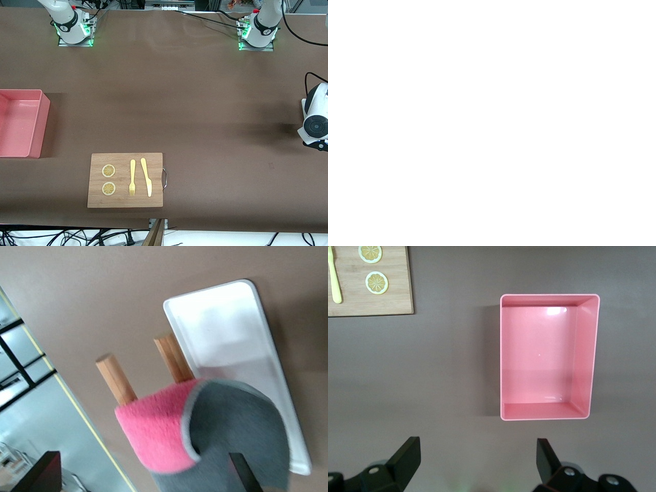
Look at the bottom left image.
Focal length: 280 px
### Quick one: lateral offset from the jaws to the cloth at (220, 439)? No need to be exact.
5 cm to the right

### to get to the white tray at (220, 328), which way does the gripper go and how far on each axis
No need to be exact.
7 cm to the right, 7 cm up, 12 cm forward

### Forward distance along the gripper's axis, fingertips to the cloth at (220, 439)? No need to be exact.
5 cm

